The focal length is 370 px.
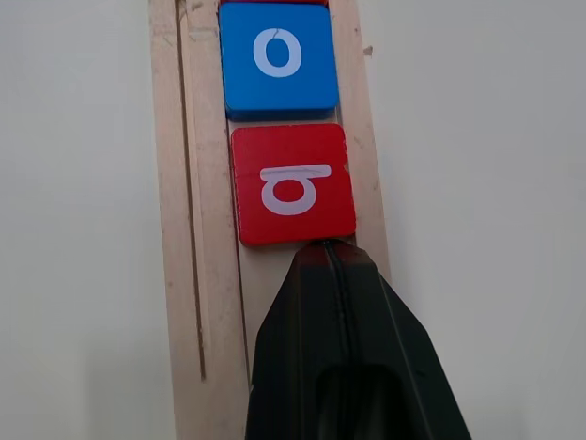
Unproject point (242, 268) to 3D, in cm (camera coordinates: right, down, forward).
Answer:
(-1.2, 1.2, 9.0)

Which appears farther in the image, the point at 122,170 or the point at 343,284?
the point at 122,170

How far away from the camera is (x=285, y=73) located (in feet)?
0.285

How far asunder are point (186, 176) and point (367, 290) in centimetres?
5.6

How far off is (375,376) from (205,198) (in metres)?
0.058

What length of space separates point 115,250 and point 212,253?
0.107 ft

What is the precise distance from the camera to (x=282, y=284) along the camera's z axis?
0.090 metres

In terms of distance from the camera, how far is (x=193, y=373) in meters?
0.088

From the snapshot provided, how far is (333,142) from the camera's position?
87 millimetres

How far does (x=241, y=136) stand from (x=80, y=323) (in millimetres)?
68

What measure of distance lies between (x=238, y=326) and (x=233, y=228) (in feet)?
0.078

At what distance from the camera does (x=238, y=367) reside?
0.285 feet

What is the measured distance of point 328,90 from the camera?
8.9 cm

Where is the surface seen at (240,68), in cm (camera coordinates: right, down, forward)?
(-1.2, -3.5, 8.5)

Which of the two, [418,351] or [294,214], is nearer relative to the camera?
[418,351]

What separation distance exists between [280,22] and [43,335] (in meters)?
0.102

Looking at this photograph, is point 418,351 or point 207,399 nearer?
point 418,351

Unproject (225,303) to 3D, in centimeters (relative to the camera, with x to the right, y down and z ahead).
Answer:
(-1.6, 2.0, 8.9)

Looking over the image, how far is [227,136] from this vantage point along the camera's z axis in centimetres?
9.2

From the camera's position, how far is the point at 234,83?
84 mm

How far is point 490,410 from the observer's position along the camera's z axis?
0.373 ft
